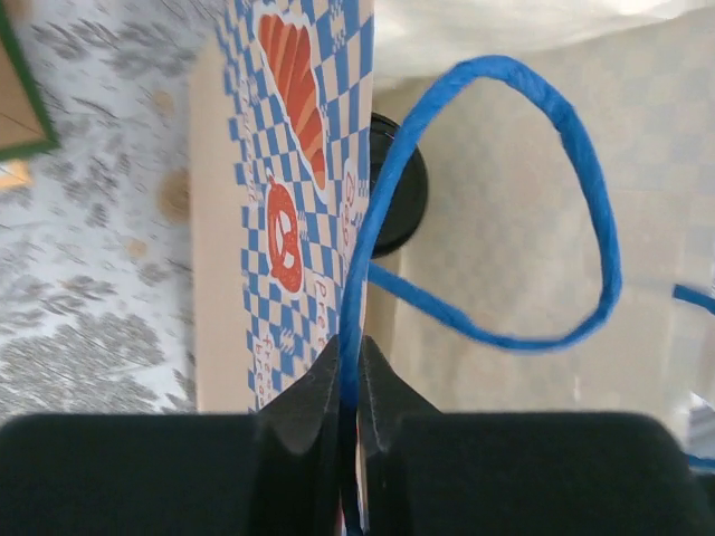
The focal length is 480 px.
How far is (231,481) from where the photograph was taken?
30 millimetres

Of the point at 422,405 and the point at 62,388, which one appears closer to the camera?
the point at 422,405

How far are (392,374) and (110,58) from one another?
33.4cm

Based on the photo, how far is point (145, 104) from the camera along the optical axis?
0.343 m

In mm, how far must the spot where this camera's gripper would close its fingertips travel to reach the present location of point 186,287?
266

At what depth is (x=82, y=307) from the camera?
1.163 feet

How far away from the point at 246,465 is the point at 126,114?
1.205 feet

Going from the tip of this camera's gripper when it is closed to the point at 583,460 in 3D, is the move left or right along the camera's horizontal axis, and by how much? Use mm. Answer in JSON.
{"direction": "right", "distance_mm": 16}

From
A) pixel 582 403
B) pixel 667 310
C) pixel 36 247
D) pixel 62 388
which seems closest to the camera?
pixel 667 310

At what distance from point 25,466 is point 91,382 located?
389mm

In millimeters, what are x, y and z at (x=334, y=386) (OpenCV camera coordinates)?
(-5, 24, 96)

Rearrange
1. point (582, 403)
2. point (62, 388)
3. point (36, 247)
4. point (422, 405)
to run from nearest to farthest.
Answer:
point (422, 405) < point (582, 403) < point (36, 247) < point (62, 388)

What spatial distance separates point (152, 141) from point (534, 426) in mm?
370

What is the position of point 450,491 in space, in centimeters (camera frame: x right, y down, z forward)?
(0.6, 1.4, 3.0)

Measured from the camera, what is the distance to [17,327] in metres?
0.342

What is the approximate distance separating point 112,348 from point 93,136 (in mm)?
157

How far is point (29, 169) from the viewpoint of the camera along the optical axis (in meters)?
0.326

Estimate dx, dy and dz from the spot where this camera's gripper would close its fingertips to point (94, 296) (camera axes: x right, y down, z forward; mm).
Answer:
(-194, 1, 207)

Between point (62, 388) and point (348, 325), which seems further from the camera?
point (62, 388)

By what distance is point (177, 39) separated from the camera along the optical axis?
0.343m

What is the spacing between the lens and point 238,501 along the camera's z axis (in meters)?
0.030

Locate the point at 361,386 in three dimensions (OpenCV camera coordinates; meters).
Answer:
(0.001, 0.024, 0.098)

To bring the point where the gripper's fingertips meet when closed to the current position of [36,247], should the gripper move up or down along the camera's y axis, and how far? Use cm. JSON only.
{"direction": "up", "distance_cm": 3.5}

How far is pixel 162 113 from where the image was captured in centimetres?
34.9

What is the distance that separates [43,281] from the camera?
0.342 metres

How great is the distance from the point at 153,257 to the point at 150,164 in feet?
0.226

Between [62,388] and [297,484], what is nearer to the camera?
[297,484]
